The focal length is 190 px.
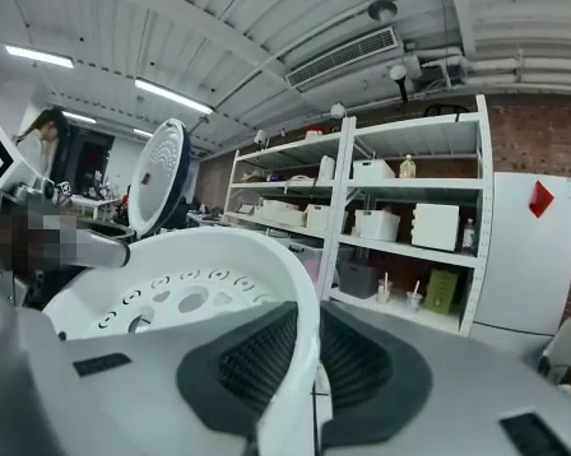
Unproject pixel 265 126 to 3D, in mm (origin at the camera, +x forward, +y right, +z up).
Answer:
(3554, -429, 2000)

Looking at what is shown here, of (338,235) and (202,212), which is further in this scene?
(202,212)

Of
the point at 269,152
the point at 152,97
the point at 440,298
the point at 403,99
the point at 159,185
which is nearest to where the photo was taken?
the point at 159,185

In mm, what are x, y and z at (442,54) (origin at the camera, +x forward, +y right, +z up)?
(865, 1210, 1364)

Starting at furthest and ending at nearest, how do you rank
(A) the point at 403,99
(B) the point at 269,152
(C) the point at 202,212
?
(C) the point at 202,212 > (B) the point at 269,152 > (A) the point at 403,99

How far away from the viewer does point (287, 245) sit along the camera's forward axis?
5.208ft

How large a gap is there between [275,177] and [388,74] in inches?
63.23

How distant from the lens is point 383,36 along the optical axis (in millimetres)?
945

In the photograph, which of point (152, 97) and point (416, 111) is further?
point (152, 97)

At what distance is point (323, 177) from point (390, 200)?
65.8 centimetres

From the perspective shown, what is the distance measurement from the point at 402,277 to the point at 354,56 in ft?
6.41

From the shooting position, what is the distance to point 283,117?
3.05 metres

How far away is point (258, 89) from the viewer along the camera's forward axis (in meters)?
2.37

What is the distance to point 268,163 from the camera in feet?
8.54

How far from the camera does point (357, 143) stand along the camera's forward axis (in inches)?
55.65

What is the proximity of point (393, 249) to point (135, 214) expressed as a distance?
118.3 centimetres

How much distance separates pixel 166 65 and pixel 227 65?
91.8 cm

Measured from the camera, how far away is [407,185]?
990 millimetres

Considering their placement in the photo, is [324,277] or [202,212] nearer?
[324,277]

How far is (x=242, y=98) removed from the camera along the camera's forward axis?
2667 mm

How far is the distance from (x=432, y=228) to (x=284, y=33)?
2.08 m

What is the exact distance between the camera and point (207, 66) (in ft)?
6.39

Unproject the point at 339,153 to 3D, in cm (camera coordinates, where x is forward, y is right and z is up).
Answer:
(135.6, 40.4, 56.3)
